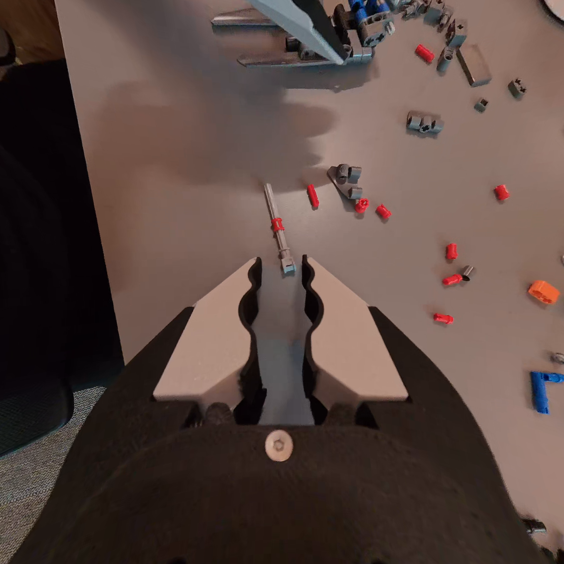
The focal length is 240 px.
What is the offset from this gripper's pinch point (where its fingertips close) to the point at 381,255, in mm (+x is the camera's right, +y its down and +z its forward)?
(67, -3, 9)

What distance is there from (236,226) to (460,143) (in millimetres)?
178

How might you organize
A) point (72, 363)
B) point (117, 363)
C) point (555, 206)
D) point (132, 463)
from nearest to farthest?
point (132, 463) → point (555, 206) → point (72, 363) → point (117, 363)

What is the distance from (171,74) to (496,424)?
0.328m

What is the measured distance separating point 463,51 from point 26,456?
1.407 meters

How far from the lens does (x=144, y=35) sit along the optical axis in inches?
7.25

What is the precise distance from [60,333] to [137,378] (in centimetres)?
25.6

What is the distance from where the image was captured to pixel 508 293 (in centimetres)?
15.9

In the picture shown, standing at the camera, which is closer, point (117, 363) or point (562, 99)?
point (562, 99)

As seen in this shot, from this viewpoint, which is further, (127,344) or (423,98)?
(423,98)

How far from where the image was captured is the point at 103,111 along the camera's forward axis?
6.81 inches

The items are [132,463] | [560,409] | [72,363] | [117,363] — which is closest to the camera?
[132,463]

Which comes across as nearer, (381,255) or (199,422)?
(199,422)

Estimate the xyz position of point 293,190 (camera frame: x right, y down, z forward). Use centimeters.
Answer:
(0.8, -6.5, 16.8)

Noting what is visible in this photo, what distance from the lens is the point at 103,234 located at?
159 millimetres

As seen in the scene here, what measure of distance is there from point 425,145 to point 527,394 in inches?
7.12

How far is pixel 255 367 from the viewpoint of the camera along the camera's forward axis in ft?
0.241

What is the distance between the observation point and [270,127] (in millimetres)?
175

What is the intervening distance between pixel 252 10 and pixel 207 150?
0.127 metres

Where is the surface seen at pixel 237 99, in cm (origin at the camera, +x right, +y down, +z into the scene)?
(-3.4, -13.7, 17.8)

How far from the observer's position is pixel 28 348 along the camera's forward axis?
0.223 metres

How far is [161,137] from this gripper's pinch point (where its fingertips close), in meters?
0.127

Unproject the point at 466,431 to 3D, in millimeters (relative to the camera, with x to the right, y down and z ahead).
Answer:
(44, 35, 56)

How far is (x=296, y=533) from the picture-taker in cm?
3.9

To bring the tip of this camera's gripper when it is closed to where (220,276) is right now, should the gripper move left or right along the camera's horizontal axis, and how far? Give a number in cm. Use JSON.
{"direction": "left", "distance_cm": 4.1}

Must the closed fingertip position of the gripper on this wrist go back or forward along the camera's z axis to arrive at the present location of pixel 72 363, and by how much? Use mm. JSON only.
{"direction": "forward", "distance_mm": 119}

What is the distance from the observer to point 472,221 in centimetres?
16.7
